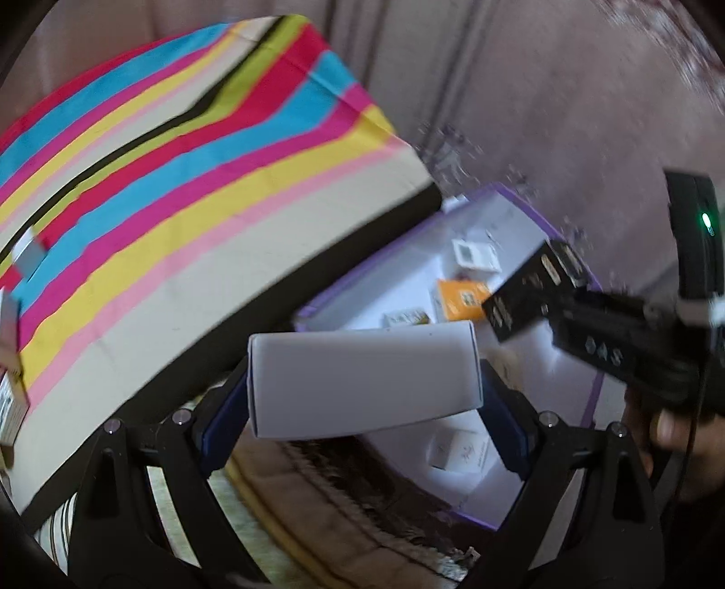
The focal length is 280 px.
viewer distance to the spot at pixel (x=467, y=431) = 8.9 inches
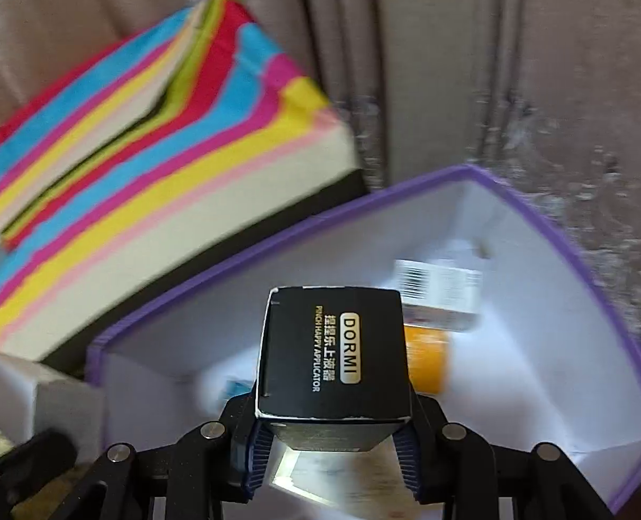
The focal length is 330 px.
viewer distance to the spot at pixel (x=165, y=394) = 9.0 inches
